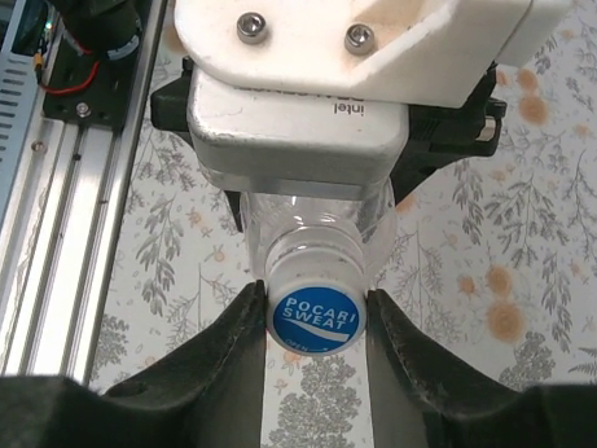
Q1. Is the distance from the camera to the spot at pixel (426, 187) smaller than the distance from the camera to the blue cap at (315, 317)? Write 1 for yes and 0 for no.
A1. 0

